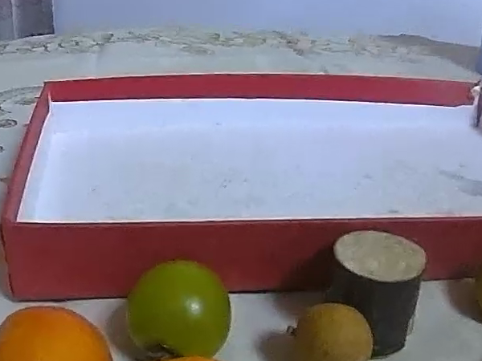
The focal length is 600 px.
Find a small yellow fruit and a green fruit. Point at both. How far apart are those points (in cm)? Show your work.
Small yellow fruit: pixel (334, 335), depth ≈ 17.8 cm
Green fruit: pixel (177, 306), depth ≈ 18.4 cm
Offset in the image plane ≈ 4.9 cm
Depth offset = 18.4 − 17.8 = 0.6 cm
Distance = √(offset in the image plane² + depth offset²) = √(4.9² + 0.6²) = 4.9 cm
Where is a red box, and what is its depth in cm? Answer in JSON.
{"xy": [383, 136], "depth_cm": 37.1}
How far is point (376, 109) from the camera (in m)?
0.38
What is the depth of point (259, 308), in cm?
22.2
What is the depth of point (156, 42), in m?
0.60
